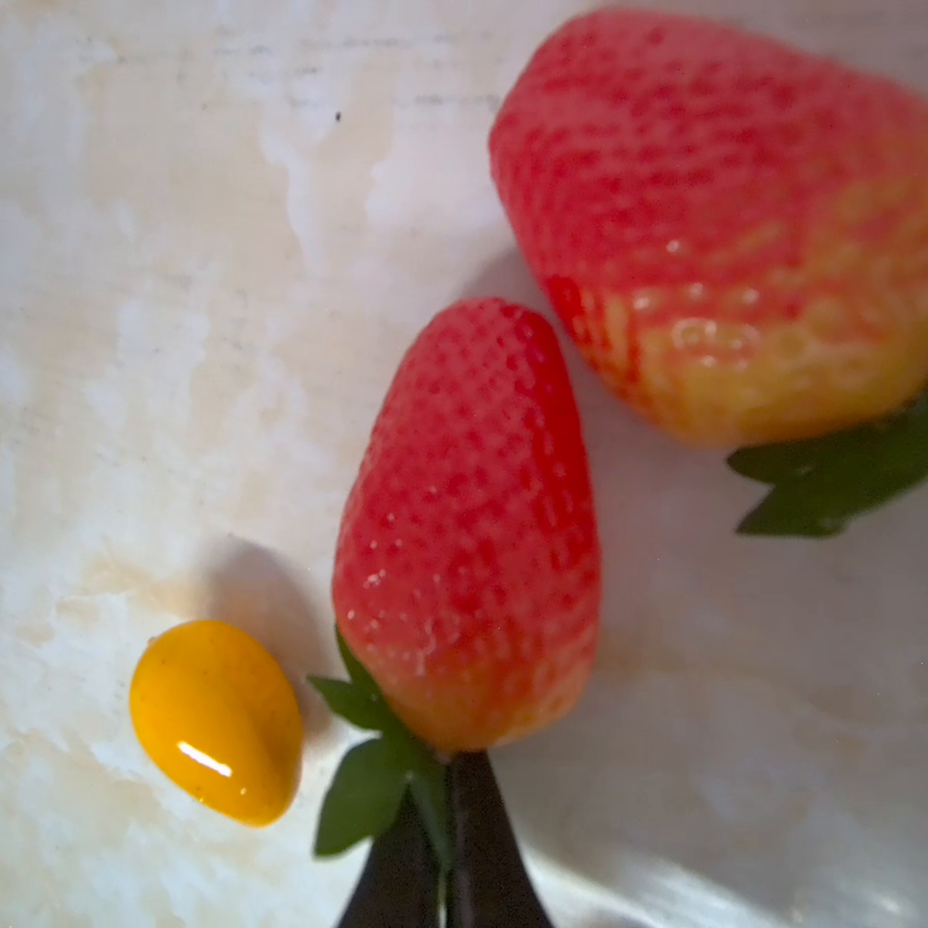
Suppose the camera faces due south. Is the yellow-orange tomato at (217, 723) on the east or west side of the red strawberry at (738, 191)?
East
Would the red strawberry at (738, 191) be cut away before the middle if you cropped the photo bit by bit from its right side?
Yes
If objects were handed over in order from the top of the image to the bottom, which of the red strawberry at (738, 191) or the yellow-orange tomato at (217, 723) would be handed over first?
The red strawberry
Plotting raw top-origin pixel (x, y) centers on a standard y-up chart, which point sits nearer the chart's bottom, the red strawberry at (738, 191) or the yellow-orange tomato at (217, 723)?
The red strawberry
